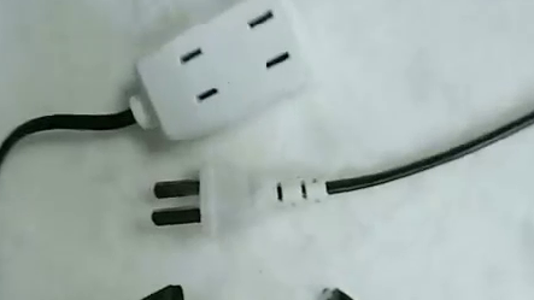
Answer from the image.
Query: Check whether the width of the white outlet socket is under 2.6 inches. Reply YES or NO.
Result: YES
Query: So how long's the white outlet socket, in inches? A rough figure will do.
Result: 2
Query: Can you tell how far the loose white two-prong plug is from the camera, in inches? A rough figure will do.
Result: 7
